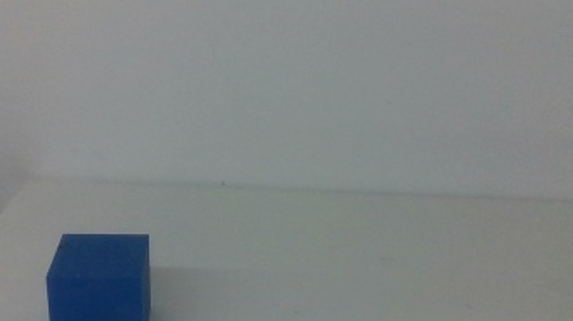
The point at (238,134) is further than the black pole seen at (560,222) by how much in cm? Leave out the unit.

Not found.

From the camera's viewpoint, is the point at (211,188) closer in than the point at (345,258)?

No.

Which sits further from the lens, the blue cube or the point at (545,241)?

point at (545,241)

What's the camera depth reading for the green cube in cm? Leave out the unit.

Green cube not found.

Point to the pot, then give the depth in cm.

Not found.

